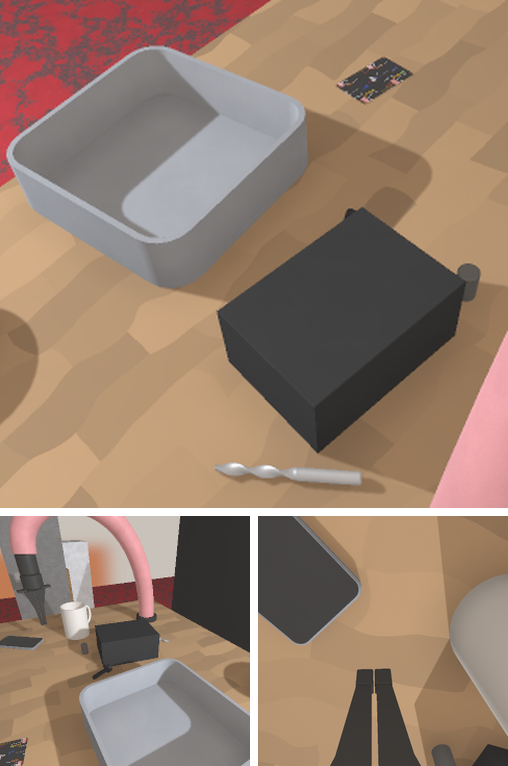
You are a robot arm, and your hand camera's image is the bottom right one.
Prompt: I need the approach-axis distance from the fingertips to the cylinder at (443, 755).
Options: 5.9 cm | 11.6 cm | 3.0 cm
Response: 5.9 cm

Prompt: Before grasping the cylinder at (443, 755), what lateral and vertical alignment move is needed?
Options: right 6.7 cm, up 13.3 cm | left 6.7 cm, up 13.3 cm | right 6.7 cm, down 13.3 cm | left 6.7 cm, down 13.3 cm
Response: right 6.7 cm, down 13.3 cm

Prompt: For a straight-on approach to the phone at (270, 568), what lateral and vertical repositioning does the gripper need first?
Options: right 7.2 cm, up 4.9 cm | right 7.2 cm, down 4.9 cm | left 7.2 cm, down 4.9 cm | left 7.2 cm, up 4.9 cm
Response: left 7.2 cm, up 4.9 cm

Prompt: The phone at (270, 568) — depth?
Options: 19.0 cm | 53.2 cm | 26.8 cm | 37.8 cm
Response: 19.0 cm

